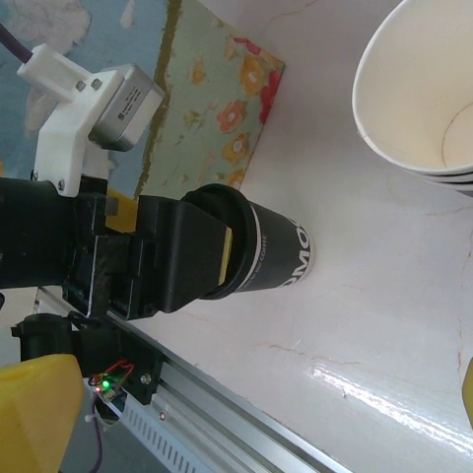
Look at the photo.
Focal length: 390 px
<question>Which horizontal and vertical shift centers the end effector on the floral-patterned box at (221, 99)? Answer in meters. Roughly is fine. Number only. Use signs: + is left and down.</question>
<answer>0.05, -0.02</answer>
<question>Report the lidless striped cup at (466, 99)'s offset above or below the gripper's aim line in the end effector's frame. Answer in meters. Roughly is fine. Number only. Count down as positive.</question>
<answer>-0.04</answer>
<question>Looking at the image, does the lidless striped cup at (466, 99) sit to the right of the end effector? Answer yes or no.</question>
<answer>yes</answer>
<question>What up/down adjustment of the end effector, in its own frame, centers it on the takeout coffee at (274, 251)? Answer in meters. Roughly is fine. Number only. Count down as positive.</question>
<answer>0.07</answer>
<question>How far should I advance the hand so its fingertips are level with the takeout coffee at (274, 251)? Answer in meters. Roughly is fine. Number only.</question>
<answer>0.19</answer>
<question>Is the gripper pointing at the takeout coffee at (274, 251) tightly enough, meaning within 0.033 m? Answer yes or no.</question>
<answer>no</answer>
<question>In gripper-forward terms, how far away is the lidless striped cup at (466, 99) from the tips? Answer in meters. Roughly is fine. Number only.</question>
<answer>0.19</answer>
